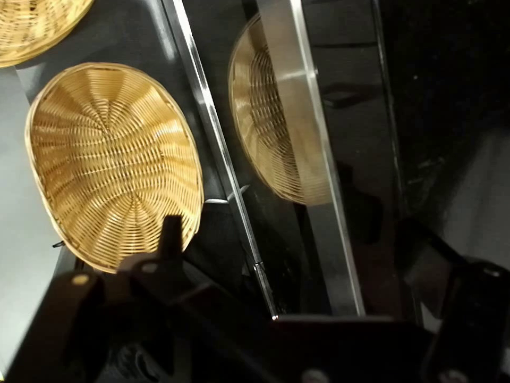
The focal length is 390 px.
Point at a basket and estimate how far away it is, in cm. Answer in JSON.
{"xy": [112, 159], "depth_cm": 44.6}
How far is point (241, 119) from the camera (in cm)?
40.6
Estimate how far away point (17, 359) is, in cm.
8.1
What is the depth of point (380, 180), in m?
0.16
